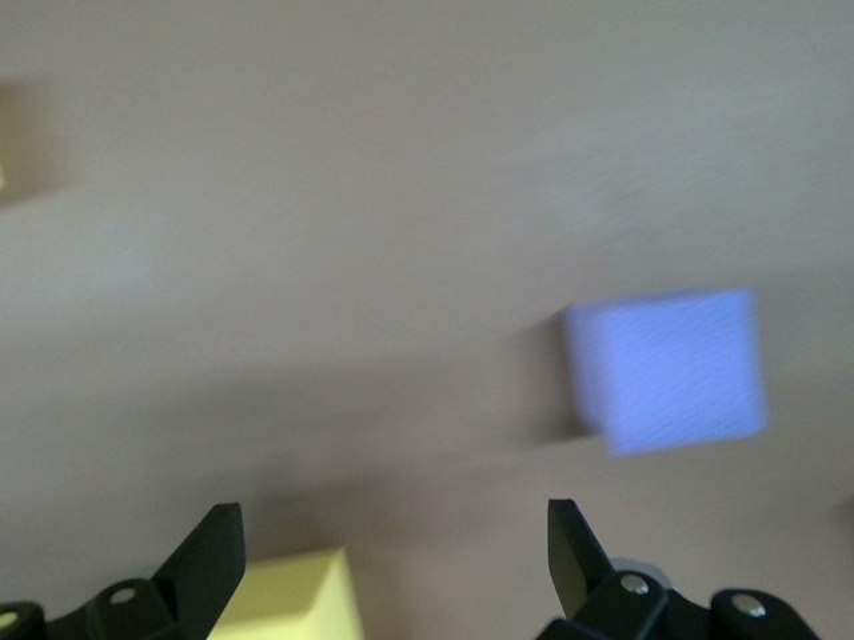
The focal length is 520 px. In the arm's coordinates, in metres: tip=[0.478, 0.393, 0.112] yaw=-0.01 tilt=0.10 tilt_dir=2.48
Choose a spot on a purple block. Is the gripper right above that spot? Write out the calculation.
Purple block: pixel (667, 371)
Where the gripper would land: (425, 421)
Gap right in the picture ≈ 0.103 m
Gap up in the picture ≈ 0.036 m
Picture right, in the arm's axes = (cos(yaw), sin(yaw)) = (cos(-0.01), sin(-0.01)) = (1.000, -0.010)
Picture up, in the arm's axes = (-sin(yaw), cos(yaw)) = (0.010, 1.000)
Move = gap right * picture right + gap up * picture up = 0.103 * (1.000, -0.010) + 0.036 * (0.010, 1.000) = (0.103, 0.035) m
Target = tip + move = (0.478, 0.393) + (0.103, 0.035) = (0.581, 0.428) m
Distance to move = sqrt(0.103^2 + 0.035^2) = 0.109 m
Lined up (within 0.02 m)? 0.109 >= 0.02, so no
